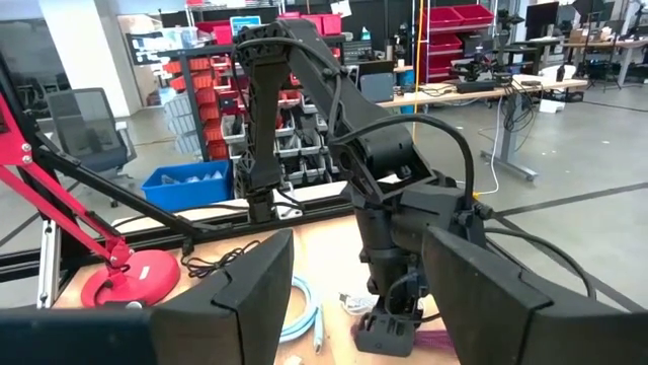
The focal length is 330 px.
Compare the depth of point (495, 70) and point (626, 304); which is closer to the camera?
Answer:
point (626, 304)
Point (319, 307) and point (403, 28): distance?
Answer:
4.92 metres
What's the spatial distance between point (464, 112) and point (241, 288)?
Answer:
5.29 metres
